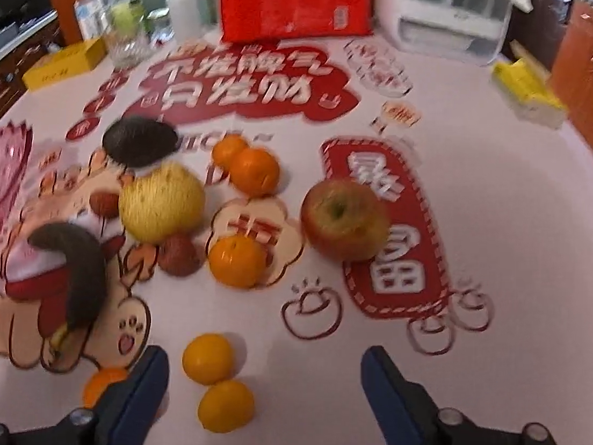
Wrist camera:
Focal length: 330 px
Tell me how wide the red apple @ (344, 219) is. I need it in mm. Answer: 62 mm
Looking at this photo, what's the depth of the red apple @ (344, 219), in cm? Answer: 21.6 cm
